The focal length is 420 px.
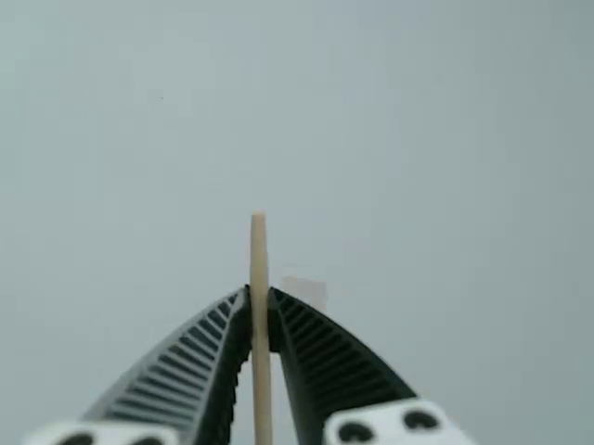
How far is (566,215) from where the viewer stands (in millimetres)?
520

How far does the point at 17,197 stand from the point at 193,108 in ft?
0.598

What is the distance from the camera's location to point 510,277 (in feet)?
1.661

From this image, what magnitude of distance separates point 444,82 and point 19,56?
1.446 feet

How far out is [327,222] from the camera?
18.22 inches

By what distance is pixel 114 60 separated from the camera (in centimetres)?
40.5

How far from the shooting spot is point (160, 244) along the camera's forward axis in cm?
41.4

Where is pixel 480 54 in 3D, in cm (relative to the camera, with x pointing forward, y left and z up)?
(49.7, -21.7, 20.4)

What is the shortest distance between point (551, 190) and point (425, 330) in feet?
0.769

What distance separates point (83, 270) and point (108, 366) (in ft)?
0.309

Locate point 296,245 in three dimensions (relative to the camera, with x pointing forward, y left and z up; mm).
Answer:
(454, 0, -20)

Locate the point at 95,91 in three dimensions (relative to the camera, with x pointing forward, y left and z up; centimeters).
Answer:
(40.1, 19.2, 13.0)

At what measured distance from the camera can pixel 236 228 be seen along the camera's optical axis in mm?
434

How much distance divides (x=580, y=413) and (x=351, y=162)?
42.9 centimetres

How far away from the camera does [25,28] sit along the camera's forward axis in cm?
38.6

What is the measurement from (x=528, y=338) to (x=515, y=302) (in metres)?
0.048

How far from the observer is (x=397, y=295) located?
0.481 m

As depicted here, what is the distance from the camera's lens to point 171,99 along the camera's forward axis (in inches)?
16.44
